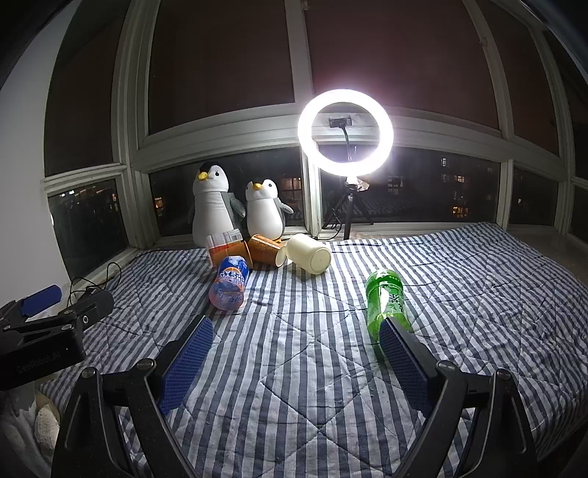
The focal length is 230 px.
between the green bottle at (388, 302) and point (314, 214) which is further from camera
Answer:
point (314, 214)
Guess how far point (369, 363) is from the lens. [metres] A rough figure will do.
Answer:
0.27
What's the depth to point (292, 371)? [metres] A rough figure will do.
Answer:
0.27
Need depth of point (245, 447) from the camera. [metres] A rough figure will do.
Answer:
0.17
From where this photo was taken, how far away is point (226, 424)? [metres] A rough figure will do.
Answer:
0.19
